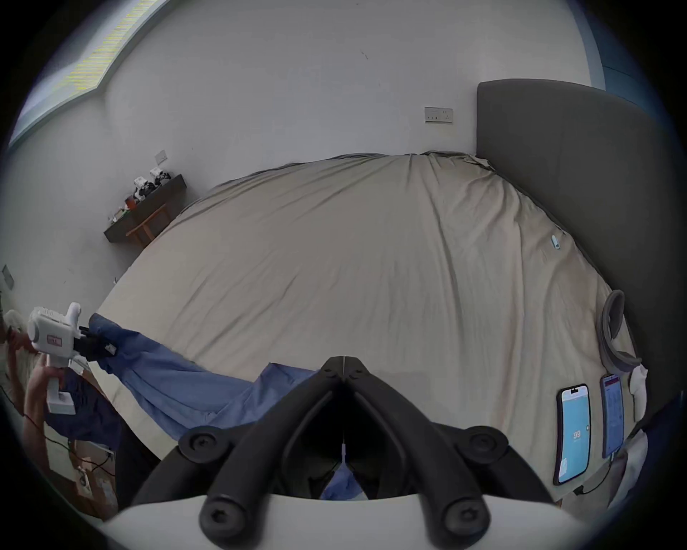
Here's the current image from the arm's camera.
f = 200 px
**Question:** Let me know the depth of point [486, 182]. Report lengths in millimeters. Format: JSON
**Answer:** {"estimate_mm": 669}

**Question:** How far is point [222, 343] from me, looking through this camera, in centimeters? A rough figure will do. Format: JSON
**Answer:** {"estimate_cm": 33}

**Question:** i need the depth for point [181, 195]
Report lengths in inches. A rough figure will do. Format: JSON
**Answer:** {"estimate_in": 55}

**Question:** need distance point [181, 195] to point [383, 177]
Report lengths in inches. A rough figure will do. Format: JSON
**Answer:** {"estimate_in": 71}

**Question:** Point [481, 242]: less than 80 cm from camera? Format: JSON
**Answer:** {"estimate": true}

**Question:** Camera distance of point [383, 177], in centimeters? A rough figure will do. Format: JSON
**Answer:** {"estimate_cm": 80}

